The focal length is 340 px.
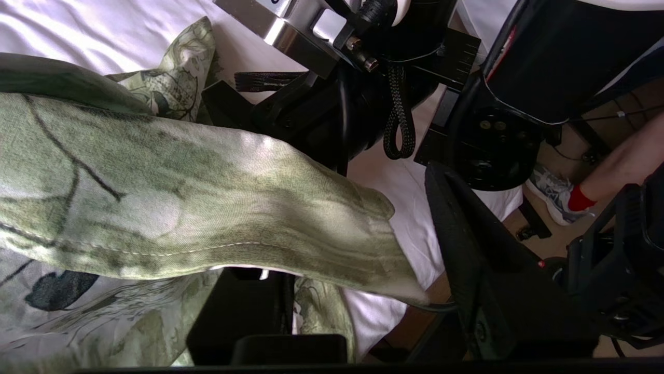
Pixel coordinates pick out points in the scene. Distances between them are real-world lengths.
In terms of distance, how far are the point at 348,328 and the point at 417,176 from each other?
215 mm

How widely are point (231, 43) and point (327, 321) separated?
0.355m

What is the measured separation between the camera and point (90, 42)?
37.4 centimetres

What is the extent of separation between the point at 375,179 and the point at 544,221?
141.6 centimetres

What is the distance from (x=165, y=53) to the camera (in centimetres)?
37.7

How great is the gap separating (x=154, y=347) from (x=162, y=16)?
1.223 feet

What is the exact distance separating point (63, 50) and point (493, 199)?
0.597 m

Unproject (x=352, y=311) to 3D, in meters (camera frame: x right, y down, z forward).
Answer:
(0.024, 0.138, 0.381)

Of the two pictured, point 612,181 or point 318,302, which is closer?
point 318,302

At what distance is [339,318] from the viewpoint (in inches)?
14.53

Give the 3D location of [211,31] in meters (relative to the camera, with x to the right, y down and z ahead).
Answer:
(-0.147, -0.196, 0.409)

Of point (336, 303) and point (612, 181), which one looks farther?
point (612, 181)

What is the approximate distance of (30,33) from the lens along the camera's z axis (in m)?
0.362

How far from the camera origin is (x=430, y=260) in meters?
0.443

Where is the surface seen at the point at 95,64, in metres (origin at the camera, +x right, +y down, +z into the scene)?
(-0.264, -0.141, 0.370)

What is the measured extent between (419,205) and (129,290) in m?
0.336

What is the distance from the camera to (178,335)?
28.4 centimetres

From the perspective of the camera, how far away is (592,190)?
55.96 inches

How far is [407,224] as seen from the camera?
1.415ft

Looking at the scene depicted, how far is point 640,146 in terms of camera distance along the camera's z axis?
1.197m
